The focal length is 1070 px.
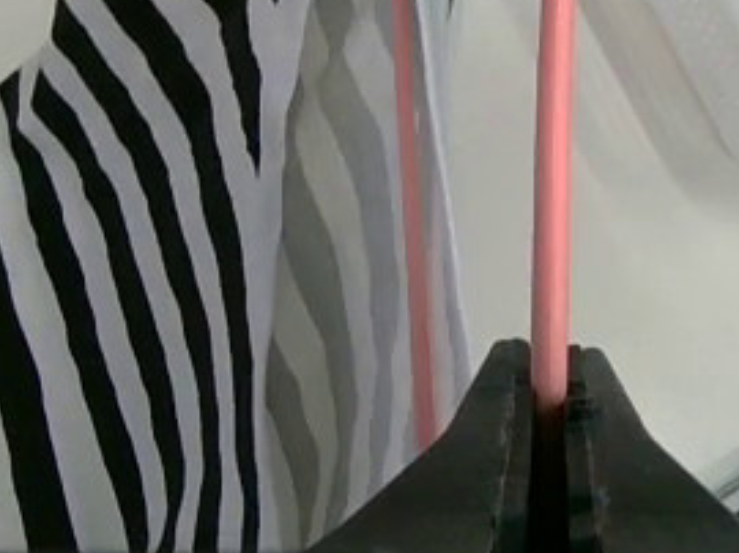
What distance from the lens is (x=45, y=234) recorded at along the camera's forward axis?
51.7cm

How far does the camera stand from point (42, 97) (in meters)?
0.54

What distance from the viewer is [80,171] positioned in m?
0.53

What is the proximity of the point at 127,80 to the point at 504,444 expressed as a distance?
1.517 ft

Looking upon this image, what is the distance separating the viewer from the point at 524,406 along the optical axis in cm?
11.1

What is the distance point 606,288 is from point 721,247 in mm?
85

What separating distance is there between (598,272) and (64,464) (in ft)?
0.92

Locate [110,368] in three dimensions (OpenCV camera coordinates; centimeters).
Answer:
(-11.1, 3.9, 50.1)

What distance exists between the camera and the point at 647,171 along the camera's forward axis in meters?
0.61

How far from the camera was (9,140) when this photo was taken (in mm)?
530

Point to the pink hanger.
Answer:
[556,64]

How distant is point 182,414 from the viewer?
0.50 metres

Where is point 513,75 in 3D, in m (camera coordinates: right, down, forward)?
(0.084, -0.117, 0.614)

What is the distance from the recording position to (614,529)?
0.08 metres
